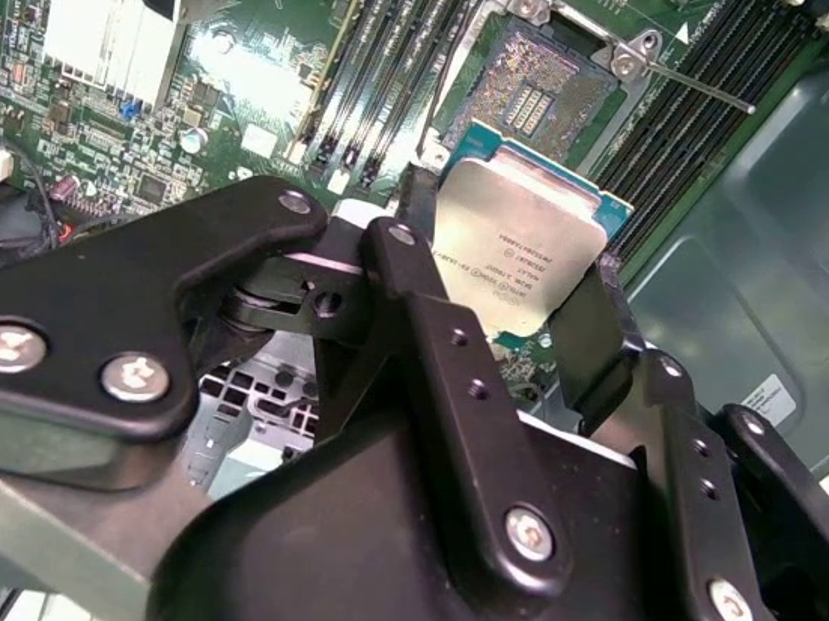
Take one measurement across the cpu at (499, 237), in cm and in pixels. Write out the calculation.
True size ≈ 4.2 cm
Edges: (434, 200), (578, 282)
Apparent size = √((578 - 434)² + (282 - 200)²) = 166 px
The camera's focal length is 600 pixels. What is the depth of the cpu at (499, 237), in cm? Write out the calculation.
Depth = focal length × true size / apparent size = 600 × 4.2 / 166 = 15.2 cm
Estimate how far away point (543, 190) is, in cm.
14.0
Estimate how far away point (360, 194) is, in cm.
26.9
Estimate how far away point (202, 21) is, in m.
0.23
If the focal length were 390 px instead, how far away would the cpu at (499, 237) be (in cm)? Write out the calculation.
Depth = focal length × true size / apparent size = 390 × 4.2 / 166 = 9.9 cm
